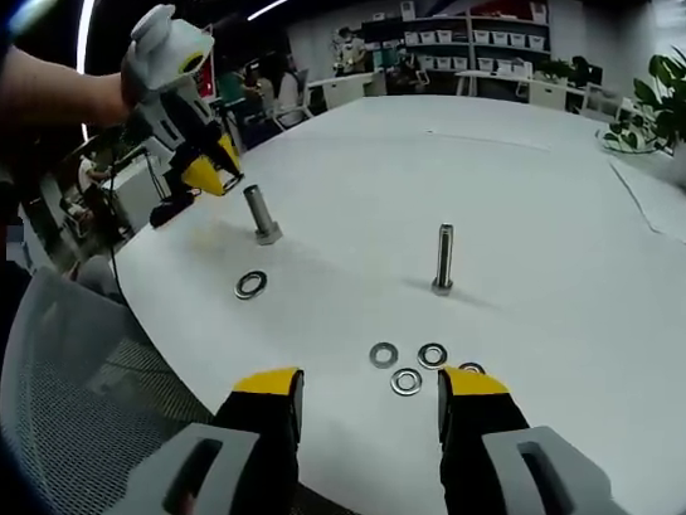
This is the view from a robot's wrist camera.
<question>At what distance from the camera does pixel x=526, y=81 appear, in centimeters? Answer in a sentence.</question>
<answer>Along the camera's viewing axis, pixel x=526, y=81 is 181.3 cm out.</answer>
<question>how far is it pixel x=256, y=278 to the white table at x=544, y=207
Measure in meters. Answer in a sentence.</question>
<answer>The estimated distance from the white table at x=544, y=207 to pixel x=256, y=278 is 0.340 m.</answer>
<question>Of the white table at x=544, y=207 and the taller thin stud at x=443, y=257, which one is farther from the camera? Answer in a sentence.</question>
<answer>Between the white table at x=544, y=207 and the taller thin stud at x=443, y=257, the one that lies farther from the camera is the white table.</answer>
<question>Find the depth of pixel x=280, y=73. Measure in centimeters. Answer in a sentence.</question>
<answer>The range from the camera to pixel x=280, y=73 is 214.7 cm.</answer>
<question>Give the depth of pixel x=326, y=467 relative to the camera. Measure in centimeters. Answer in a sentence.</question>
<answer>Looking through the camera, pixel x=326, y=467 is about 11.9 cm away.</answer>
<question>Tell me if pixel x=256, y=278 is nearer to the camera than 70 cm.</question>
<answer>yes</answer>
